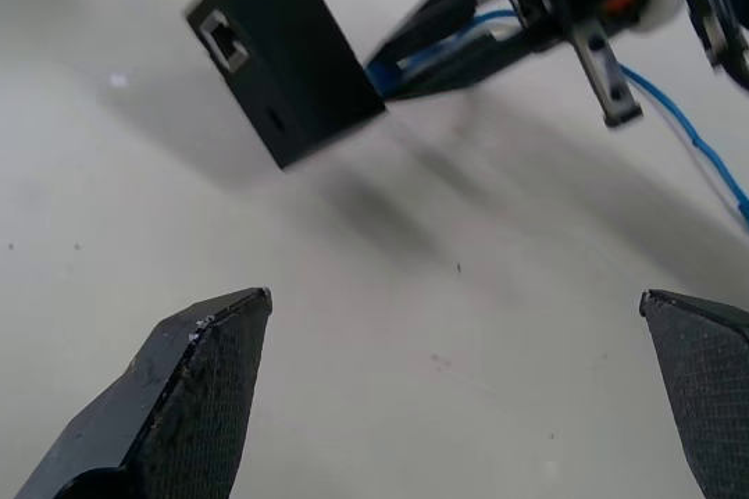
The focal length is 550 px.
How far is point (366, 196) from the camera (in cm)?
21.0
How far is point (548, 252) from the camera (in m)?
0.238
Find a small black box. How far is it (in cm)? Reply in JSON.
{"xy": [270, 32], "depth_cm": 18.0}
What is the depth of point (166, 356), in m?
0.070
